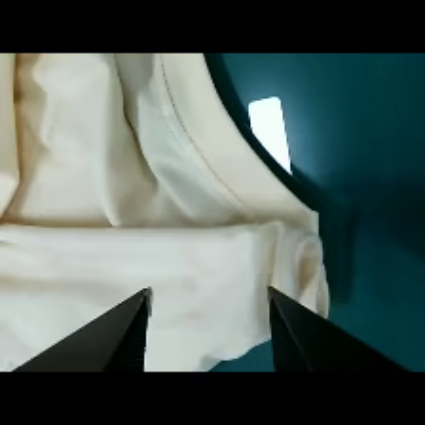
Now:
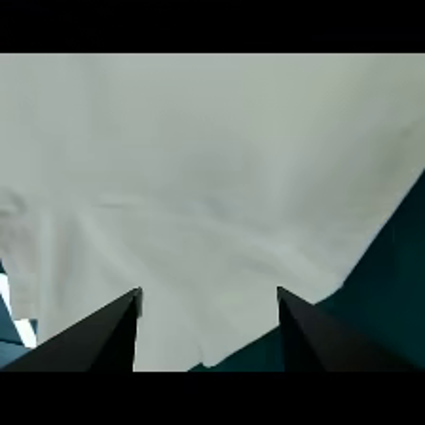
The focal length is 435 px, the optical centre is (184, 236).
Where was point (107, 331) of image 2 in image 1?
on the gripper
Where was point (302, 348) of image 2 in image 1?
on the gripper
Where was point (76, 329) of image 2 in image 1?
on the gripper
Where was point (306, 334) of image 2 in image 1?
on the gripper
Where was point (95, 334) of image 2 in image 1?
on the gripper
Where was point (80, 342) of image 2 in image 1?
on the gripper
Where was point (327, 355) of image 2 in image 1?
on the gripper
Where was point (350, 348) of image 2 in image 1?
on the gripper
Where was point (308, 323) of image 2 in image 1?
on the gripper
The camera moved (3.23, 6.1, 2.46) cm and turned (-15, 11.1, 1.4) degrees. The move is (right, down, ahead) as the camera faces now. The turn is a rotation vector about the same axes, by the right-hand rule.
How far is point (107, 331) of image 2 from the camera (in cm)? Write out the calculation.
Same point in image 1: it moves with the camera, so can't triangulate
Estimated depth ~ 12.8 cm
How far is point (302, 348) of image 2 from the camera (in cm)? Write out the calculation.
Same point in image 1: it moves with the camera, so can't triangulate
Estimated depth ~ 14.4 cm
